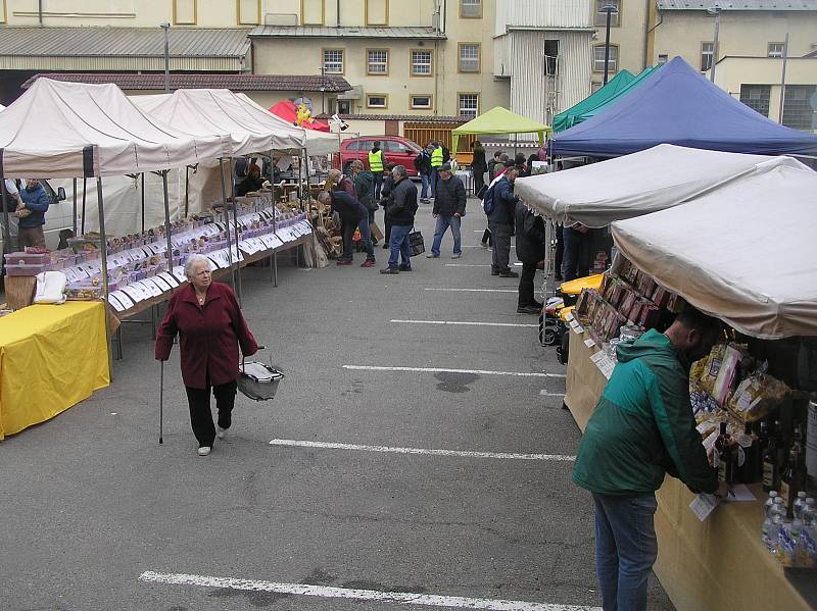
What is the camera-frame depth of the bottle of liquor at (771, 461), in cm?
433.6
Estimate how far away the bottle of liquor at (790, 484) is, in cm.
403.9
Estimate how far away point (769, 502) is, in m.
4.018
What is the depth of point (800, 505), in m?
3.883
